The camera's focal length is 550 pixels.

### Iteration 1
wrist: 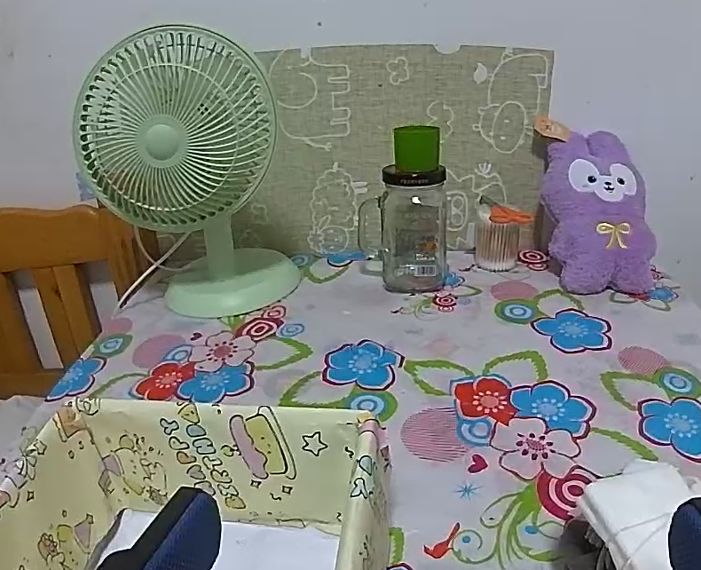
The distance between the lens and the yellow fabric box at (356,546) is 0.200 metres.
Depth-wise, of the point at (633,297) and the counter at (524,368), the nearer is the counter at (524,368).

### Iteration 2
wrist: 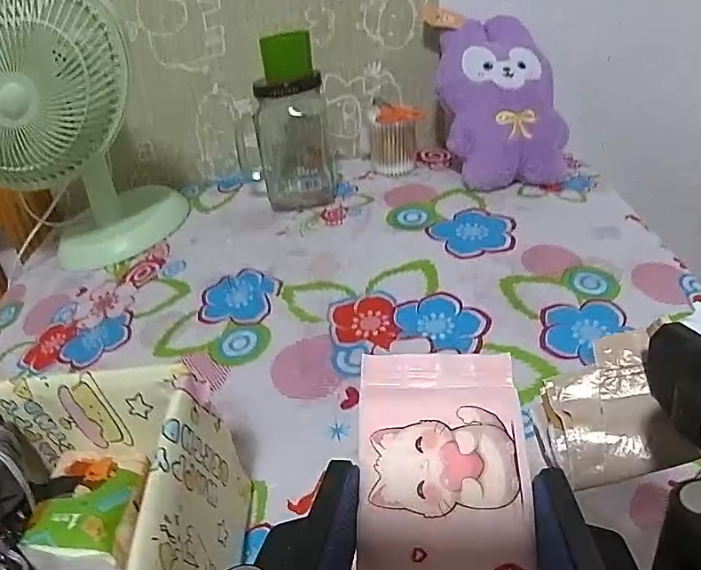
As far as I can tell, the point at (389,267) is 0.472 metres from the camera.
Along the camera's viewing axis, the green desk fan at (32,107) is 0.419 metres out.
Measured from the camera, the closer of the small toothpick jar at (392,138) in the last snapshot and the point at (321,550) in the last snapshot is the point at (321,550) in the last snapshot.
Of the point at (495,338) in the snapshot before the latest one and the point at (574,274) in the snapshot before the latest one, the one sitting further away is the point at (574,274) in the snapshot before the latest one.
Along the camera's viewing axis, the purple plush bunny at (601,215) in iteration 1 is 0.595 metres out.
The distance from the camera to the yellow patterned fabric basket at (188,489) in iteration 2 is 0.210 metres.
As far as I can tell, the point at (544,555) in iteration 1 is 0.285 metres from the camera.
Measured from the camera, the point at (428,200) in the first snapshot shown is 0.597 metres away.
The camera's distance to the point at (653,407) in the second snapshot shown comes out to 0.119 metres.
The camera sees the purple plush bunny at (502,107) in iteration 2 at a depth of 0.552 metres.
